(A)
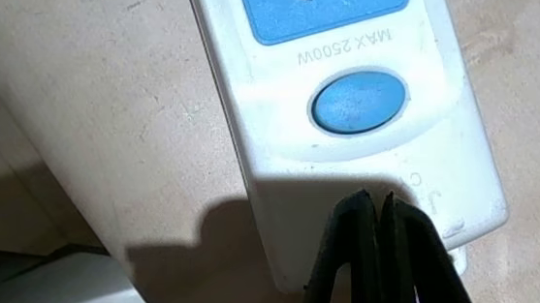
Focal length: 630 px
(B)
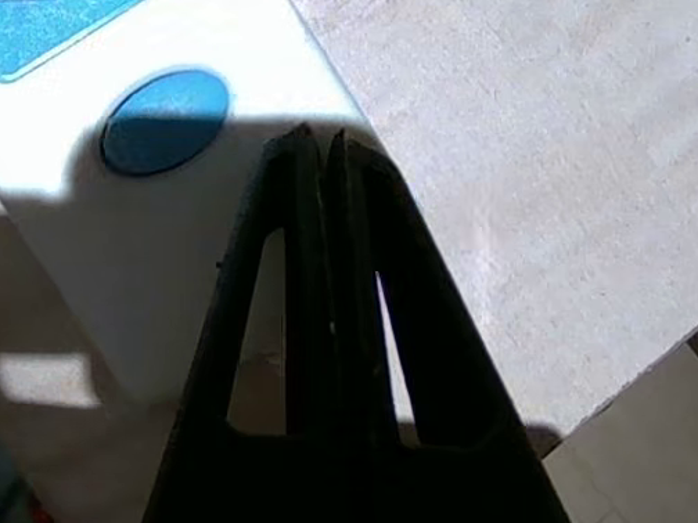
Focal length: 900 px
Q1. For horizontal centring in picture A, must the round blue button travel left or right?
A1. left

